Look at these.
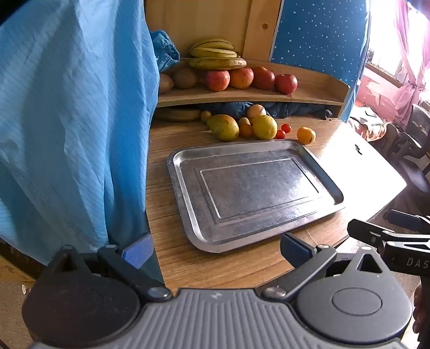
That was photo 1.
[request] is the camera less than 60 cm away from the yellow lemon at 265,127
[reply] Yes
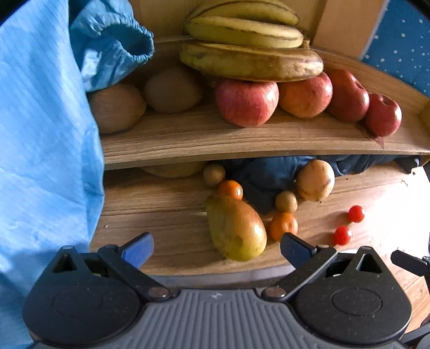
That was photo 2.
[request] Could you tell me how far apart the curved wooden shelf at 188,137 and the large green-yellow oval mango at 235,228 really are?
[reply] About 9.6 cm
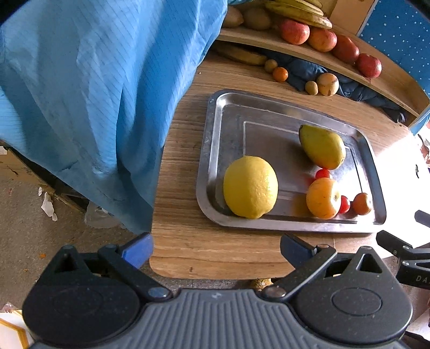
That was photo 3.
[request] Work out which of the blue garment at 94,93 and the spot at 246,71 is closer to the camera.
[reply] The blue garment at 94,93
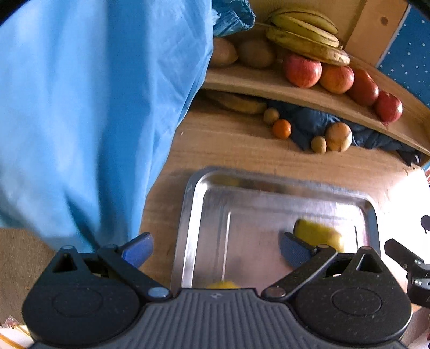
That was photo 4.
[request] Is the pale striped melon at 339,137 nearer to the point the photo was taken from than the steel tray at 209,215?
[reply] No
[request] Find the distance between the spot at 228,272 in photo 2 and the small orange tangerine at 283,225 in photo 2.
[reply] About 7.6 cm
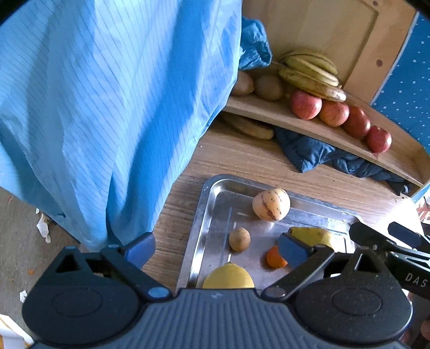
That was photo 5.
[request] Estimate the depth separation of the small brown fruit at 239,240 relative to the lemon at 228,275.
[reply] About 5.2 cm
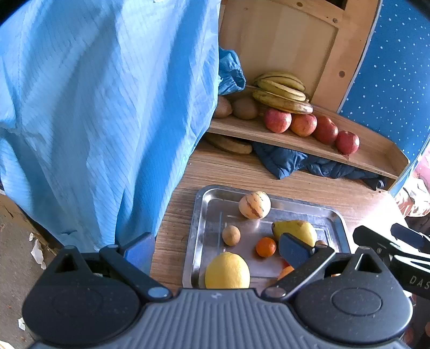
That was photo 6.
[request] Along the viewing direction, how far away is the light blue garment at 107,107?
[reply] About 13.2 cm
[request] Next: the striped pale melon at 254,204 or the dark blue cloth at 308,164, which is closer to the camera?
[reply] The striped pale melon
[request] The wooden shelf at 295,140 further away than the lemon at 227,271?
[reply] Yes
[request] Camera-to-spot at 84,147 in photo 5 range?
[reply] About 11.8 cm
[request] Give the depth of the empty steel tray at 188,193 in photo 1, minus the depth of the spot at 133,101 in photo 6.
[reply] 15.4 cm
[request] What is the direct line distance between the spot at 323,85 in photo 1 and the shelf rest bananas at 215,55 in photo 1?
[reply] About 46.2 cm
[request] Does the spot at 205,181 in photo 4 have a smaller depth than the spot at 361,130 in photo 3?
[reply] Yes
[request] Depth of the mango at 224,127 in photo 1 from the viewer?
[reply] About 36.9 cm
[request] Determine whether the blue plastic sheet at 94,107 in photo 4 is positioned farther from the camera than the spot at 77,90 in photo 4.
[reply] Yes
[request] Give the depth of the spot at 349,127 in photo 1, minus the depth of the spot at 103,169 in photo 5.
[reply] 43.0 cm
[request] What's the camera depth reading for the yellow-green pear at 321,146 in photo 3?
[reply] About 21.8 cm
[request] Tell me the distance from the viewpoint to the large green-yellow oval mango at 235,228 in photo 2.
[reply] About 17.1 cm
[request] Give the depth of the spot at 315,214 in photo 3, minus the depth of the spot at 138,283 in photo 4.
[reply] 14.0 cm
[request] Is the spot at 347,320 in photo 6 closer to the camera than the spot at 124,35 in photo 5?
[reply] Yes
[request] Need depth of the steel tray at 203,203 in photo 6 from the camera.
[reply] About 29.3 cm
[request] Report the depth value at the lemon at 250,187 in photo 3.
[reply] About 16.7 cm
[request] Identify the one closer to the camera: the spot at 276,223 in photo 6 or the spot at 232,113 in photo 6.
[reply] The spot at 276,223 in photo 6
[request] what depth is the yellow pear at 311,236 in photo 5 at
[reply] About 20.7 cm
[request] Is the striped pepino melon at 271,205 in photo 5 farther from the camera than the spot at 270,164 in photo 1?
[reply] No
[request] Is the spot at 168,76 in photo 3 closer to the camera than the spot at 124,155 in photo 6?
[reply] No
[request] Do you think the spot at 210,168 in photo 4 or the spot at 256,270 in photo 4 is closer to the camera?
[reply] The spot at 256,270 in photo 4
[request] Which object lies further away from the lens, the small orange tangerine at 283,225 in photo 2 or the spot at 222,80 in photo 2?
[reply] The small orange tangerine at 283,225 in photo 2
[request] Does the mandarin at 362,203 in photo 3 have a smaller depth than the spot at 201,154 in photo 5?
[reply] Yes
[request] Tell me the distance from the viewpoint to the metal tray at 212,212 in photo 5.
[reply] About 24.5 cm
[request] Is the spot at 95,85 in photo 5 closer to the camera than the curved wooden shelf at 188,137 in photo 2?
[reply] Yes
